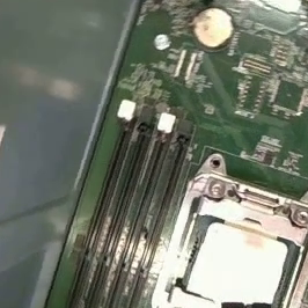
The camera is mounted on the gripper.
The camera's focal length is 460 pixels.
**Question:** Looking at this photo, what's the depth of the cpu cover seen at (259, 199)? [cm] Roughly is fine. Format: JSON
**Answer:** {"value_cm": 23}

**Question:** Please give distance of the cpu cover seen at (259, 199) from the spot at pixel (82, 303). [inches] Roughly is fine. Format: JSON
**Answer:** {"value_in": 4}

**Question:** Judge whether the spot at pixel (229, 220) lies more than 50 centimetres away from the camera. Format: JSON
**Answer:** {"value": false}

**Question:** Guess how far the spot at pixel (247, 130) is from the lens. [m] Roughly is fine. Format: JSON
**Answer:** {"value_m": 0.24}

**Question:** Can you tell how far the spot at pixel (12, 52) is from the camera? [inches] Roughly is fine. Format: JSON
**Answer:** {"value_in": 5}

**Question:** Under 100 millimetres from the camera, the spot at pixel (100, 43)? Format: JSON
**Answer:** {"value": false}

